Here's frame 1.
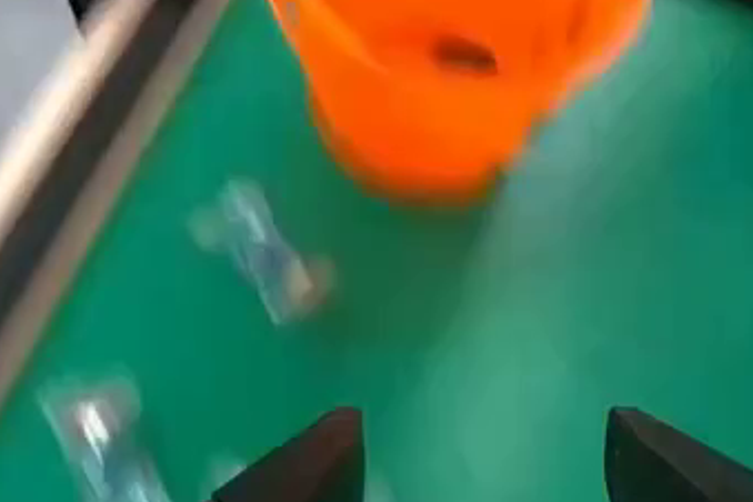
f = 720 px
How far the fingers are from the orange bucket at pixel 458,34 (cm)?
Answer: 31.4 centimetres
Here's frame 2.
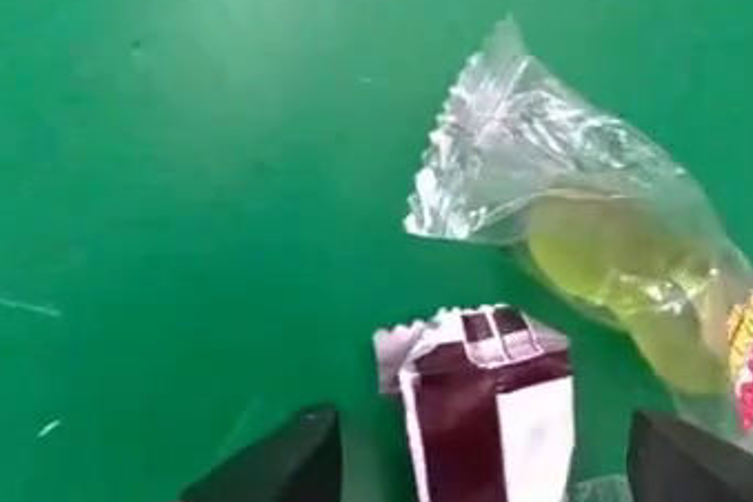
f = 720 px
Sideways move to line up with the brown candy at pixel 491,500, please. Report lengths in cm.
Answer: left 0.1 centimetres
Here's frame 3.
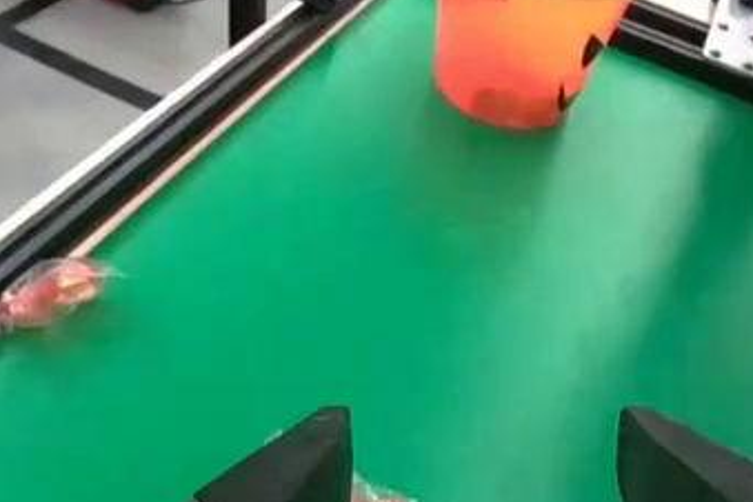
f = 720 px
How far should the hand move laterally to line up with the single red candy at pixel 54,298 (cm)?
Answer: left 19.9 centimetres
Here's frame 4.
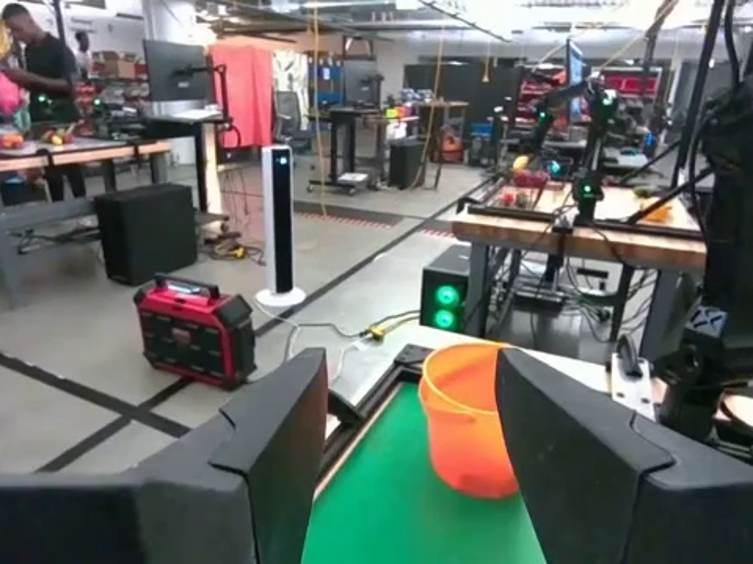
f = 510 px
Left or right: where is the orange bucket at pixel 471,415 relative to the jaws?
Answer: right
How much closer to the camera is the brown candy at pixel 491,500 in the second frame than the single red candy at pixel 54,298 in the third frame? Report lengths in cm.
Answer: 25.4 centimetres
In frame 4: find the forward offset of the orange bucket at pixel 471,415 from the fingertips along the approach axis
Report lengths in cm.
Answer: 31.0 centimetres
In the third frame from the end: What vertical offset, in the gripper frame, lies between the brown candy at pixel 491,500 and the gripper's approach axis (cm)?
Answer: down 0.6 centimetres
